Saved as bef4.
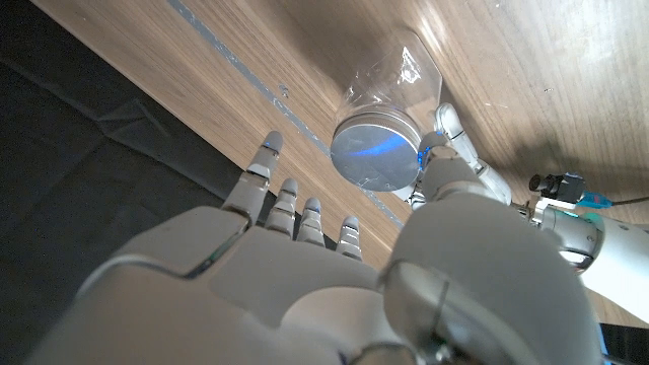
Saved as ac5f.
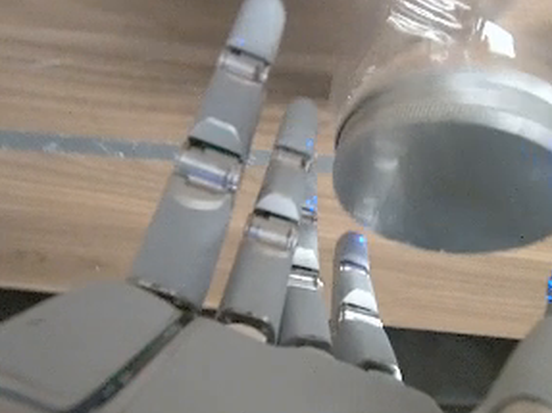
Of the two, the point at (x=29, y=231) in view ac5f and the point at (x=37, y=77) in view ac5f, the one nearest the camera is the point at (x=37, y=77) in view ac5f.
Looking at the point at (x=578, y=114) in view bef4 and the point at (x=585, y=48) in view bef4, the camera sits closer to the point at (x=585, y=48) in view bef4.
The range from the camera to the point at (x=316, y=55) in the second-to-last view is 23.7 cm.
